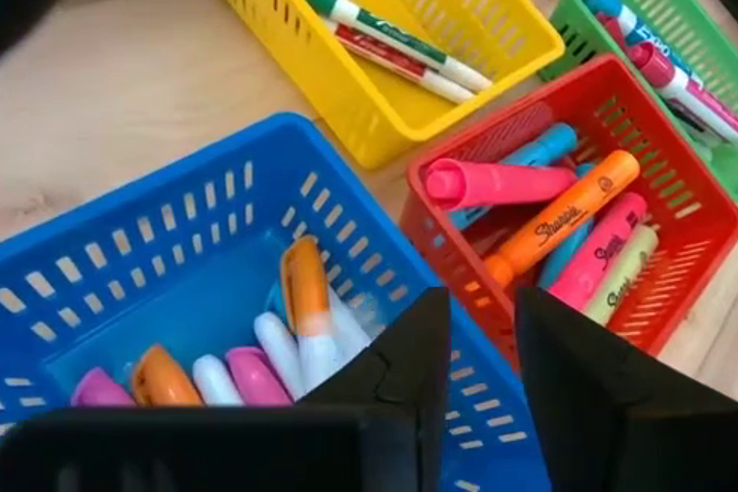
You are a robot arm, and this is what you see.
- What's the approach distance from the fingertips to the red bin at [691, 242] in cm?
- 13.8 centimeters
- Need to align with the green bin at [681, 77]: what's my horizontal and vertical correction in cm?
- 12.0 centimeters to the right; 4.0 centimeters up
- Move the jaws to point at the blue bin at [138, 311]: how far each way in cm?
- 11.4 centimeters to the left; 2.9 centimeters down
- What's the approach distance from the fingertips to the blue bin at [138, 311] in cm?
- 4.9 centimeters
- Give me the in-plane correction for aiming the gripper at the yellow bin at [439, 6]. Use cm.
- 1.2 centimeters to the left; 7.7 centimeters up
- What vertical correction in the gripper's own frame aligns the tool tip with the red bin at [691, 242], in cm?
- 3.9 centimeters down
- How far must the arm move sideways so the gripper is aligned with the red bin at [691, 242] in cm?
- 11.9 centimeters to the right
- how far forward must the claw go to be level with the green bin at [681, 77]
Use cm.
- 18.2 centimeters
